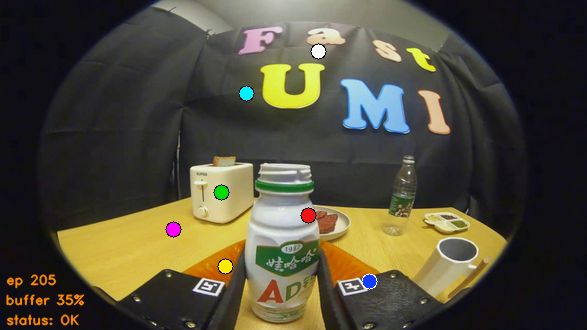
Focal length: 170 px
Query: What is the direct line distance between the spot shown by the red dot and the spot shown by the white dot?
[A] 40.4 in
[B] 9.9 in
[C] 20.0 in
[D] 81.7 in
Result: A
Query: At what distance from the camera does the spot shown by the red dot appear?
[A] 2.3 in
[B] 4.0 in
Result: B
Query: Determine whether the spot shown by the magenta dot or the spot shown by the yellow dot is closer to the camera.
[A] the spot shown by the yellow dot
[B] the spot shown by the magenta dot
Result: A
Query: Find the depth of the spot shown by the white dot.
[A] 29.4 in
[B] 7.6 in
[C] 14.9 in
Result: A
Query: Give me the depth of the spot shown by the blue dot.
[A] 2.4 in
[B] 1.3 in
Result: A
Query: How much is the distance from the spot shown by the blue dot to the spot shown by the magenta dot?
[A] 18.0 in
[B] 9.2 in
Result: A
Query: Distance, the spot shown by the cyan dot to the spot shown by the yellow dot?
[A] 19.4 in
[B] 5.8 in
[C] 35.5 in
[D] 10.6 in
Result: C
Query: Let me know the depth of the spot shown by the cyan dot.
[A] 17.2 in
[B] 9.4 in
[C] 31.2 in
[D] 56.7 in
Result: C
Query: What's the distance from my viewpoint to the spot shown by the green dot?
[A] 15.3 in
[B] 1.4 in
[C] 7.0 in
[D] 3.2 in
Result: A
